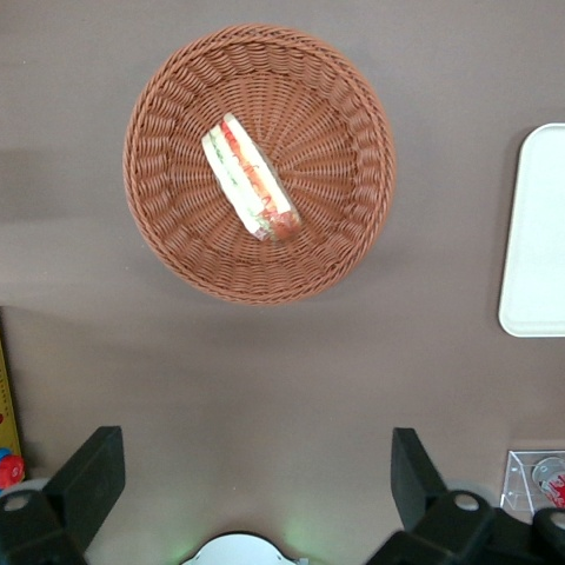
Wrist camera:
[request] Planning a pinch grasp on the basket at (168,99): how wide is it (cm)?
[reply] Maybe 29.0cm.
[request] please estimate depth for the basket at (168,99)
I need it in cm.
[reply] The depth is 48.8cm.
